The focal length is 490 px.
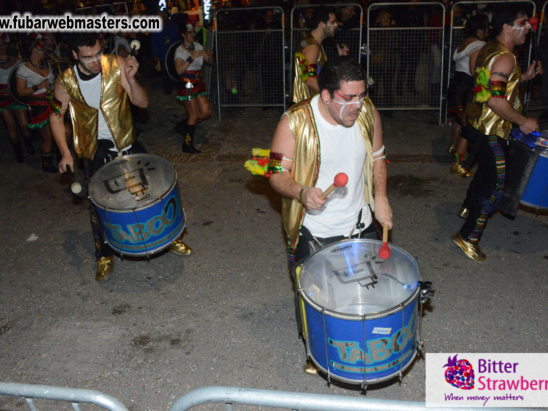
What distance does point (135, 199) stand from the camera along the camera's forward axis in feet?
12.0

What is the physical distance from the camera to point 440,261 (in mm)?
4294

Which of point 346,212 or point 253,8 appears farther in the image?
point 253,8

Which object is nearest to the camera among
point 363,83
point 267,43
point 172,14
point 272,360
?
point 363,83

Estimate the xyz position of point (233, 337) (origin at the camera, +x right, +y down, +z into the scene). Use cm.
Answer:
(-29, 96, 353)

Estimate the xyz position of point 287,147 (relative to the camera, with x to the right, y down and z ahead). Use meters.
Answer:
(0.08, -0.33, 2.78)

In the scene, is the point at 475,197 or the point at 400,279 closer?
the point at 400,279

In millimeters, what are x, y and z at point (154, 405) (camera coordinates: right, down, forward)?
(-740, 1241, 2987)

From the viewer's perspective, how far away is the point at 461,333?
345 centimetres

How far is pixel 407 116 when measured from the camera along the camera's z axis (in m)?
8.32

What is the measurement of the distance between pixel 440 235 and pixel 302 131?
253cm

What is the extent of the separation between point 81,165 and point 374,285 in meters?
3.53

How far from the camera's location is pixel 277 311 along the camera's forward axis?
379cm

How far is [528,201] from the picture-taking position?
3992mm

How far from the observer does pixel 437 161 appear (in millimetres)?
6407

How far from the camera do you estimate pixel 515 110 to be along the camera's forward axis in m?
3.98

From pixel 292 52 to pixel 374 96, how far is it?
160 centimetres

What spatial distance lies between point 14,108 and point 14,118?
1.28 feet

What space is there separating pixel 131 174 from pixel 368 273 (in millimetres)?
2103

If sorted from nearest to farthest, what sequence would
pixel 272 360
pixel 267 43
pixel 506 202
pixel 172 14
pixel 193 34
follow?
pixel 272 360 → pixel 506 202 → pixel 193 34 → pixel 267 43 → pixel 172 14

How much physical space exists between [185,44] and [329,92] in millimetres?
4824

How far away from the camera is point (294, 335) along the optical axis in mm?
3527

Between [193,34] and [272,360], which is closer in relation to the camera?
[272,360]
